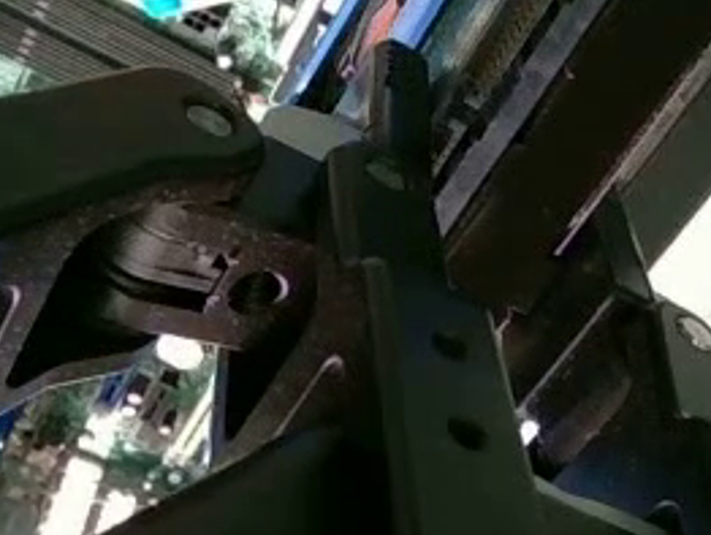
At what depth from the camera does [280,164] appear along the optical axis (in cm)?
11.7

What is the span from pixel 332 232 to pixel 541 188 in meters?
0.035

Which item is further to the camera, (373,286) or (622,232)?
(622,232)

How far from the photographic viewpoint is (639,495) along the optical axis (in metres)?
0.108

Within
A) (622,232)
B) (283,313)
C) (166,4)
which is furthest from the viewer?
(166,4)

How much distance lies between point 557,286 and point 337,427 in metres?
0.054

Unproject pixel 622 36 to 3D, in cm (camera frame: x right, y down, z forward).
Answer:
(3.0, -2.6, 11.9)

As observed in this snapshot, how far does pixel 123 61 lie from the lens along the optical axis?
40.2 cm

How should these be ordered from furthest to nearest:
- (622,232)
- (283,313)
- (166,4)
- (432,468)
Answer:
(166,4) → (622,232) → (283,313) → (432,468)

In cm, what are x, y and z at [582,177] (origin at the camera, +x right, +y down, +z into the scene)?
(2.7, -1.1, 12.8)

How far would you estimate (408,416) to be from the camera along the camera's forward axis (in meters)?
0.082

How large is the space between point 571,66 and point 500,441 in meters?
0.054

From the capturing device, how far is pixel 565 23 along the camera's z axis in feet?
0.400

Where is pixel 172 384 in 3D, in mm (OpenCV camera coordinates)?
(-81, 52, 484)

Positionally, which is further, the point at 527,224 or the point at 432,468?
the point at 527,224

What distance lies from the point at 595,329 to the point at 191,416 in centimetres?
38.1

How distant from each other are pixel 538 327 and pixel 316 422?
48 mm

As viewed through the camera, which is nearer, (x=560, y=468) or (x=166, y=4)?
(x=560, y=468)

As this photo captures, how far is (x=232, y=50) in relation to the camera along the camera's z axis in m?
0.400

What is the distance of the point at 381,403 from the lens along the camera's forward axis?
0.083 metres

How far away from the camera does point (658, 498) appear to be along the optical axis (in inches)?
4.07

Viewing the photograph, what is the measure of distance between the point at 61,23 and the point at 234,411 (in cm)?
31.5

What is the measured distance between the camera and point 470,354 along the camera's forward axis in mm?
93
